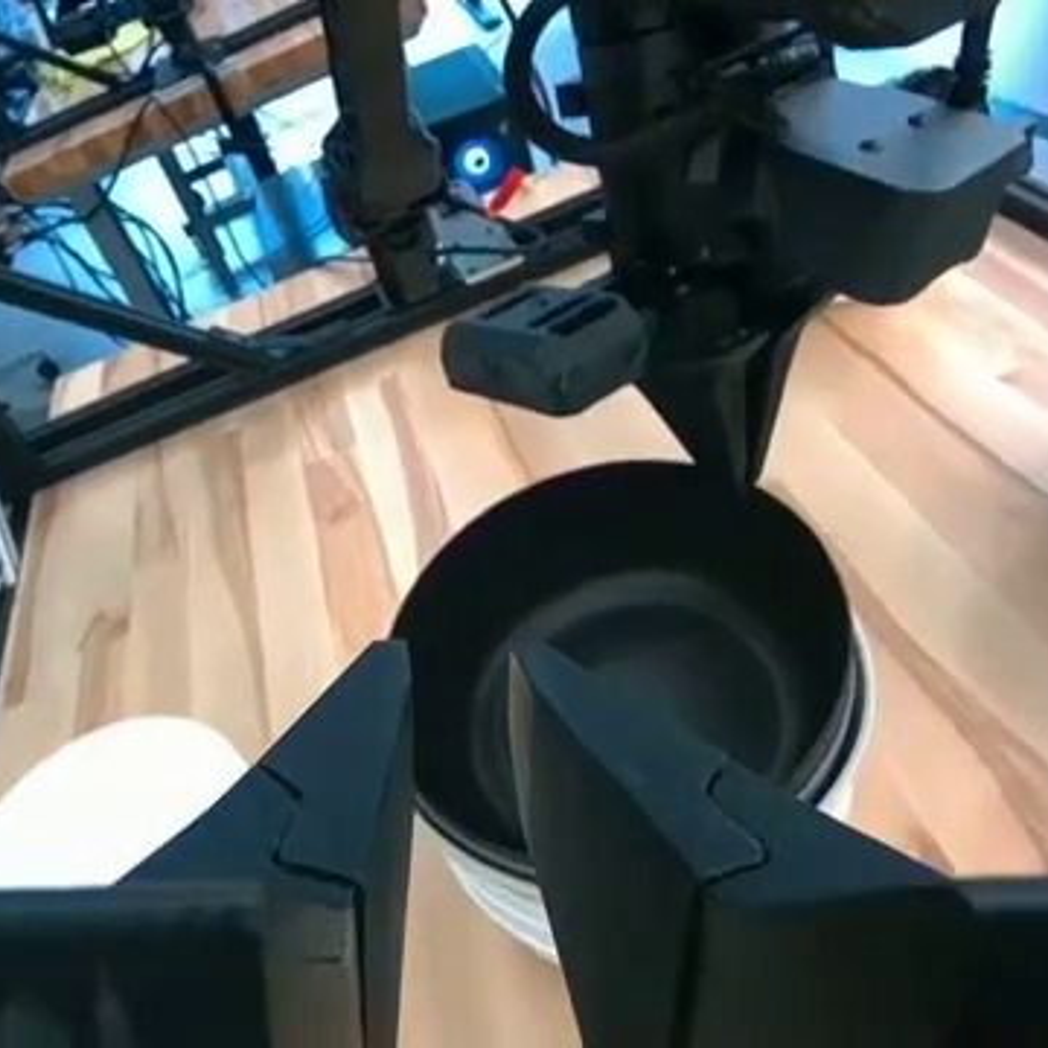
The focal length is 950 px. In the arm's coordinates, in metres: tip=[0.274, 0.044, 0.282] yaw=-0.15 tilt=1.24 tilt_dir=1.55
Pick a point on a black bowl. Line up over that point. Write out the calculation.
Black bowl: at (638, 566)
Where the gripper would land: below the picture
Gap right in the picture ≈ 0.021 m
Gap up in the picture ≈ 0.208 m
Picture right, in the arm's axes = (cos(yaw), sin(yaw)) = (cos(-0.15), sin(-0.15)) = (0.989, -0.149)
Picture up, in the arm's axes = (-sin(yaw), cos(yaw)) = (0.149, 0.989)
Move = gap right · picture right + gap up · picture up = 0.021 · (0.989, -0.149) + 0.208 · (0.149, 0.989) = (0.052, 0.203) m
New position = tip + move = (0.274, 0.044) + (0.052, 0.203) = (0.326, 0.247) m
Distance to move = √(0.052² + 0.203²) = 0.210 m
Lined up before moving (within 0.02 m)? 0.210 ≥ 0.02, so no
